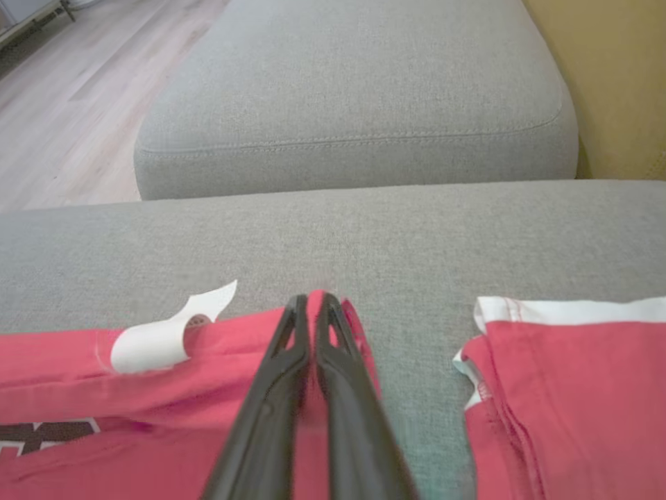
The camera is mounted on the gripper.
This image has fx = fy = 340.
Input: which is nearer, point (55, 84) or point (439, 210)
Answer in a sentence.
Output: Comparing how far point (55, 84) and point (439, 210) are from the camera, the nearer is point (439, 210).
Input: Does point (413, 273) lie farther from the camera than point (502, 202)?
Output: No
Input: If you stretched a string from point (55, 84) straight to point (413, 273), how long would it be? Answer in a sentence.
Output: Between point (55, 84) and point (413, 273), the distance is 2.07 m.
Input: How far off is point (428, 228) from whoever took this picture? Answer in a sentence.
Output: The range from the camera to point (428, 228) is 0.24 m.
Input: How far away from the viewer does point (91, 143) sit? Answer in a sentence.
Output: Relative to the camera, point (91, 143) sits at a depth of 1.14 m.
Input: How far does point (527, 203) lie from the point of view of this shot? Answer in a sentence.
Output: Point (527, 203) is at a depth of 0.26 m.
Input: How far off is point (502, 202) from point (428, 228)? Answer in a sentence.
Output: The segment joining point (428, 228) and point (502, 202) has a length of 0.06 m.
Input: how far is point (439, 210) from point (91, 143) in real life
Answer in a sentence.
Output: The distance of point (91, 143) from point (439, 210) is about 1.32 m.
